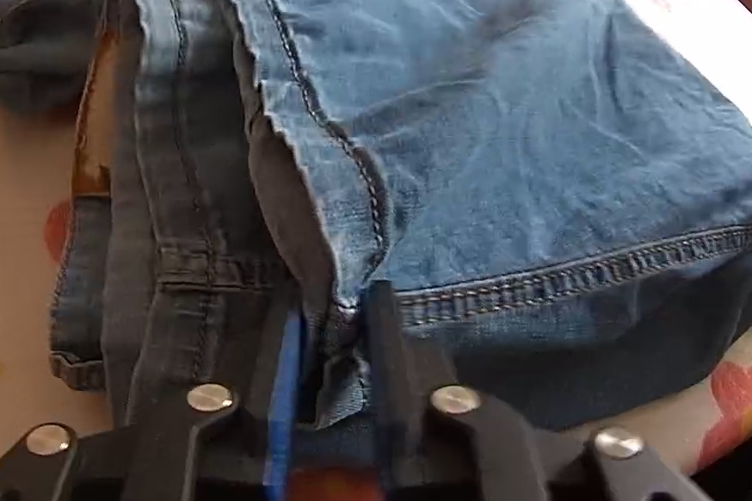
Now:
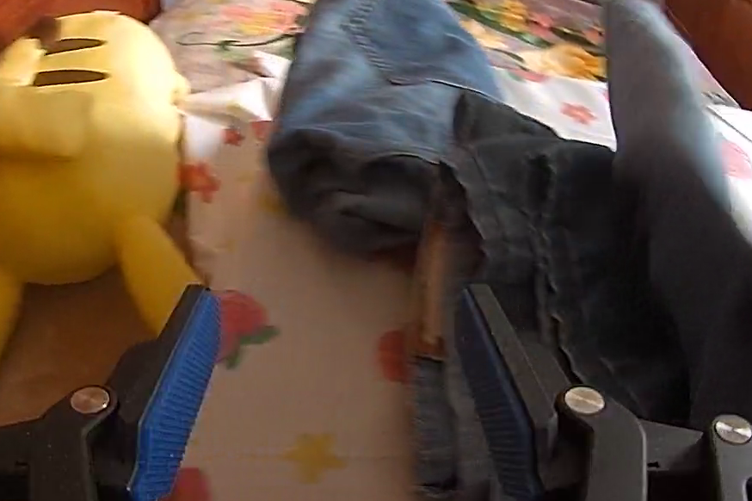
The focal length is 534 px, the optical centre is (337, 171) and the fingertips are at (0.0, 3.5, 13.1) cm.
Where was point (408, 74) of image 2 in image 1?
out of view
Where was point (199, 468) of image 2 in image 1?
out of view
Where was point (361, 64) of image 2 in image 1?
out of view
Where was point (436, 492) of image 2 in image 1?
[71, 361]
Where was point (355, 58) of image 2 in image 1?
out of view
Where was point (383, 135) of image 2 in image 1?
out of view
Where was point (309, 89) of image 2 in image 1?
out of view
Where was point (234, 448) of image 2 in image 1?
out of view
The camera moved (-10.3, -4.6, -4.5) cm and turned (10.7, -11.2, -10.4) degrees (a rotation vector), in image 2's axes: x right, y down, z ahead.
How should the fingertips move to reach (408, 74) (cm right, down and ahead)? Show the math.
Same point in image 1: out of view, so can't triangulate
Depth by eye ≈ 36.3 cm
Right of the camera = (x - centre x) * depth / focal length = (408 - 337) * 36.3 / 534 = 4.8 cm
Down from the camera = (y - centre y) * depth / focal length = (74 - 171) * 36.3 / 534 = -6.6 cm
From the fingertips = (right, down, depth) - fingertips = (4.8, -6.6, 36.3) - (0.0, 3.5, 13.1) = (4.8, -10.1, 23.2) cm
Between the fingers? no
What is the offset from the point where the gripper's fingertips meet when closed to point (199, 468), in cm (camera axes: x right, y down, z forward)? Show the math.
Same point in image 1: out of view, so can't triangulate
Depth by eye ≈ 19.3 cm
Right of the camera ≈ -5.8 cm
Down from the camera ≈ 12.4 cm
From the fingertips = (right, down, depth) - fingertips = (-5.8, 12.4, 19.3) - (0.0, 3.5, 13.1) = (-5.8, 8.9, 6.2) cm
Between the fingers? no
